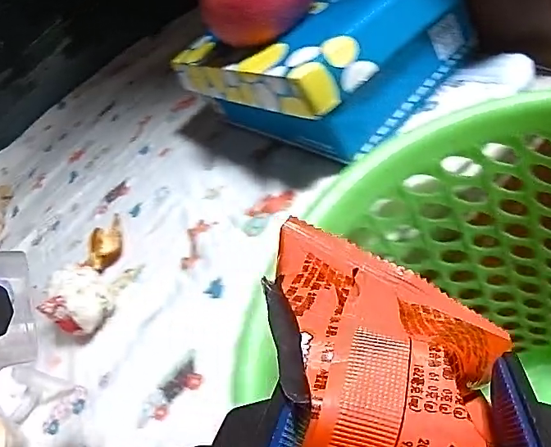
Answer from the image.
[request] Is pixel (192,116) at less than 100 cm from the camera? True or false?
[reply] True
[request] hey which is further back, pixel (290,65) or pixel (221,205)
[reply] Pixel (221,205)
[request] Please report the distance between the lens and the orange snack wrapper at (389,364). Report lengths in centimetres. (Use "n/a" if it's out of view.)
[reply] Around 10.1 cm
